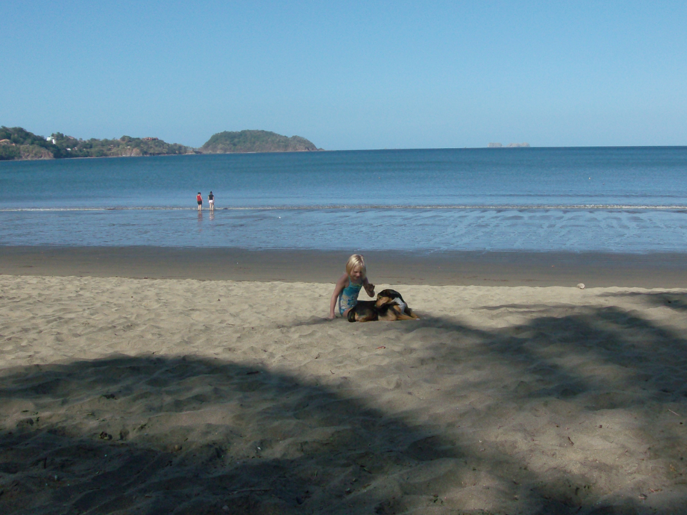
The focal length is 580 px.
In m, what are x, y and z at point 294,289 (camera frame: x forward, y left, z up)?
(9.56, 0.81, -0.53)

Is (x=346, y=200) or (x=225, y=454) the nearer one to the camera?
(x=225, y=454)

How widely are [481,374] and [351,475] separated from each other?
1873 millimetres

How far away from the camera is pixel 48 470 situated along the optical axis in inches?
126

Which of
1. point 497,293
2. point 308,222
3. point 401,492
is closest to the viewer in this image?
point 401,492

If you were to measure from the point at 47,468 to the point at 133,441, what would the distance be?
50 cm

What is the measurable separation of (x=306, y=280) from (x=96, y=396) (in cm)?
715

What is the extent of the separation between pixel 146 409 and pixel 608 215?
21767 mm

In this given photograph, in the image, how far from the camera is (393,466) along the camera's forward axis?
3.20 meters

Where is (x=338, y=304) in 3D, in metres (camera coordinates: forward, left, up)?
(7.08, 0.06, -0.58)

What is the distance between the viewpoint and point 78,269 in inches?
513

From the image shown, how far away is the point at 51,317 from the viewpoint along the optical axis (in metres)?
7.06

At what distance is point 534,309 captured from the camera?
6.89 meters

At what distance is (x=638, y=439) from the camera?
3.37 m

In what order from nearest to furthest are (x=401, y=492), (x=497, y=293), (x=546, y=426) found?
(x=401, y=492)
(x=546, y=426)
(x=497, y=293)

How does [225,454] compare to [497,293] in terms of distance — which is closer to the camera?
[225,454]

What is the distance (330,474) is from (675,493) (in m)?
1.71

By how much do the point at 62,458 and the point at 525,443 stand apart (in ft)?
8.84

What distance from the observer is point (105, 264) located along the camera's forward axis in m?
13.6

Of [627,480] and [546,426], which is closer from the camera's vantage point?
[627,480]

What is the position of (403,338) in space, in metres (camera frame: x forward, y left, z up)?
(5.75, -0.59, -0.81)

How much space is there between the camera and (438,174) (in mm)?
67444

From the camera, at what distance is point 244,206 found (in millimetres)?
30685
